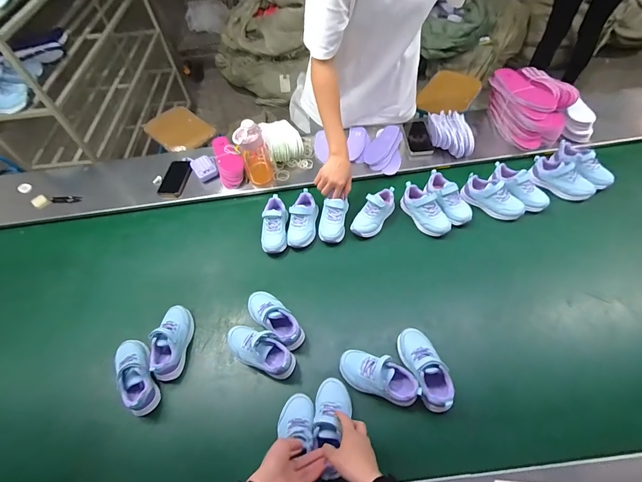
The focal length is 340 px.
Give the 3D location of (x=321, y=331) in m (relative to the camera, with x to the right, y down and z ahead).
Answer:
(0.002, 0.214, 0.799)

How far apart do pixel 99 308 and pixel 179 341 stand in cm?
69.2

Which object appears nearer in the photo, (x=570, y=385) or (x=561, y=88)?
(x=570, y=385)

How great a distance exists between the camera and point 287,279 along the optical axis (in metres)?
0.89

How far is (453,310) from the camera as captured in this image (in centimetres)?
81.0

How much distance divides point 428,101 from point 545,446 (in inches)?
48.53

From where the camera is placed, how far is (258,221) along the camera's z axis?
96.6cm

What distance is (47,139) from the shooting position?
1420mm

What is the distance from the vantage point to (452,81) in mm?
1356

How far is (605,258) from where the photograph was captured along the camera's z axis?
2.713ft

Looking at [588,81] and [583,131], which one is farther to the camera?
[588,81]

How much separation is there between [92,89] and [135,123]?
0.26m

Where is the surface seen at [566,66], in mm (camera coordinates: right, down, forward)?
(1409, -997, 1932)

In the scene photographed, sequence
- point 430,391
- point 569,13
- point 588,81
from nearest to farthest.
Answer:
point 430,391, point 569,13, point 588,81

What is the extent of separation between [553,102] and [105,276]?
1.53 meters

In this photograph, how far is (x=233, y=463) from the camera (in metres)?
0.67

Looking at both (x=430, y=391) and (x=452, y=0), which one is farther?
(x=452, y=0)

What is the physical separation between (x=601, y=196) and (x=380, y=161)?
0.62 meters

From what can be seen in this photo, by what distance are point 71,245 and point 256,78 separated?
154.6cm

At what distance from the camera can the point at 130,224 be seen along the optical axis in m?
1.08

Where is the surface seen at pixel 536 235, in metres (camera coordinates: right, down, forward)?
(0.555, -0.015, 0.870)

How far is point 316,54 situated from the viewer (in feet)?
2.61

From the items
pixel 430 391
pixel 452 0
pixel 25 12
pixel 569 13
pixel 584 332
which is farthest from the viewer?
pixel 569 13
